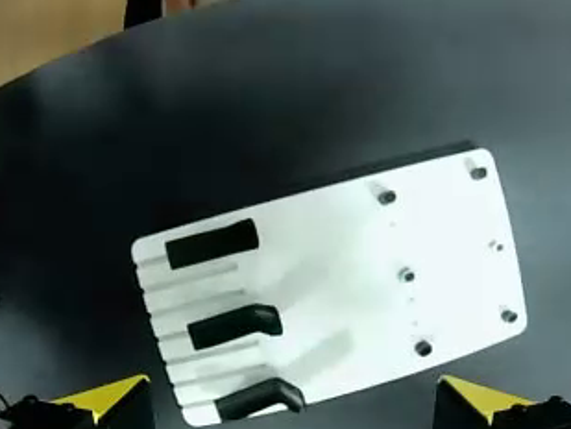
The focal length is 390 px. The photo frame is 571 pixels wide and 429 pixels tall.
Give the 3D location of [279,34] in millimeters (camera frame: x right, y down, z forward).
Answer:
(-6, -153, 307)

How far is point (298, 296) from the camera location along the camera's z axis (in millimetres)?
285

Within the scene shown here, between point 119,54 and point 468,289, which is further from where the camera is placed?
point 119,54

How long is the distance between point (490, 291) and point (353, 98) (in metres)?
0.191

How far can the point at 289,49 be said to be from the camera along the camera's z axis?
0.306 m

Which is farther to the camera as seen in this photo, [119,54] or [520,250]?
[119,54]

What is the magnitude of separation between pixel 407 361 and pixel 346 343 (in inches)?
2.05

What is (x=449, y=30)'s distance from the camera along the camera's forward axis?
0.304 m

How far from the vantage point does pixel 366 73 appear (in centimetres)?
30.3

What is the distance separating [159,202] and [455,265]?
237 millimetres

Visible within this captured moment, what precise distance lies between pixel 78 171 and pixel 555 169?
1.385ft

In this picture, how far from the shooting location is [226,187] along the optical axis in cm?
30.0

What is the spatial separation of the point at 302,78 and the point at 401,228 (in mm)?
143

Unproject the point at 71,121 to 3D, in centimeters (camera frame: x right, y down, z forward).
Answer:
(-19.2, -8.7, 30.8)

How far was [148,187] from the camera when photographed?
0.990 feet

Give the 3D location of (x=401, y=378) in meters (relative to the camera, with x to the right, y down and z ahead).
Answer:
(0.093, 0.131, 0.285)

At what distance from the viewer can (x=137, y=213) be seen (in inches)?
11.83

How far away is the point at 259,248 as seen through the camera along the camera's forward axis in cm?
28.8

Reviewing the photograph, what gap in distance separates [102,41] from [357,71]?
0.234 metres

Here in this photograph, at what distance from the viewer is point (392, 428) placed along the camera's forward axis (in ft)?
0.927

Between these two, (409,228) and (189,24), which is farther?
(189,24)
